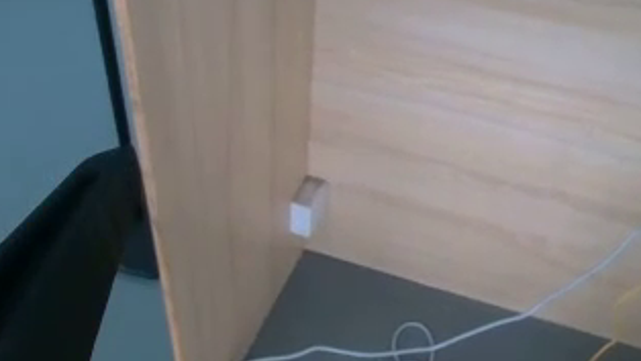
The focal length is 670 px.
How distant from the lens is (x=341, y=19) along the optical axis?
1.080 meters

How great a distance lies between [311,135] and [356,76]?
0.161 metres

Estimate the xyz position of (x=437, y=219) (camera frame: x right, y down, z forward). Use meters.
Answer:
(0.224, 0.073, 1.266)

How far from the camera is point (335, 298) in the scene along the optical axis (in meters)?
1.352

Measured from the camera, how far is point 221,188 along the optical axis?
93.3cm

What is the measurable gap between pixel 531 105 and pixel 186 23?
583mm

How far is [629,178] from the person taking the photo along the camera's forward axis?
108.0 cm

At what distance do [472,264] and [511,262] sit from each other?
0.076 meters

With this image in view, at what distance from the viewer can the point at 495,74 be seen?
1051 millimetres

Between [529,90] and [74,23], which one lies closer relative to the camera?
[529,90]

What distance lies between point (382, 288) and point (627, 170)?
52.5cm

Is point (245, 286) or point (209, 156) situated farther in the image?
point (245, 286)

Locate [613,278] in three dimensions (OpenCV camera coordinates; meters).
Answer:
(0.531, 0.177, 1.202)

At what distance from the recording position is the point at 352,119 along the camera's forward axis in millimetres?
1190

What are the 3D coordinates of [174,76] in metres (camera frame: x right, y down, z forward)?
(-0.150, -0.108, 0.727)

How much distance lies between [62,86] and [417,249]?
962 mm

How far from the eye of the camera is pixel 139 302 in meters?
1.331

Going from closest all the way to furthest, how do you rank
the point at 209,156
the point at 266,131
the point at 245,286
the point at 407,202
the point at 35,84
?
the point at 209,156
the point at 266,131
the point at 245,286
the point at 407,202
the point at 35,84

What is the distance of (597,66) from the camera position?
3.239 feet

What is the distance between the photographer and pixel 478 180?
1.181 m

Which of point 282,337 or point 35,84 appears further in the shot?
point 35,84

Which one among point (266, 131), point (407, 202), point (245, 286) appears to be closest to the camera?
point (266, 131)

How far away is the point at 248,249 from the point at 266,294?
191 mm
